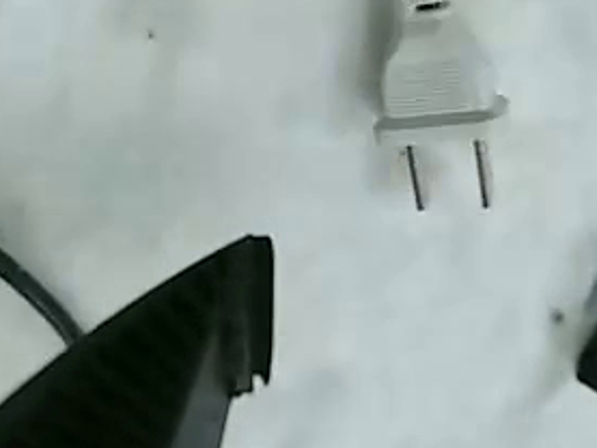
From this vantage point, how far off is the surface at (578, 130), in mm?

186 mm

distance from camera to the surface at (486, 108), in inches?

6.8 in

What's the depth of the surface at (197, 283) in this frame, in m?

0.125 m

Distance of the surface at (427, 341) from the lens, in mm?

204 mm

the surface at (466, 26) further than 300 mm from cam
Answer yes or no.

no

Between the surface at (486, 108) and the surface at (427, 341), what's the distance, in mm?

56 mm

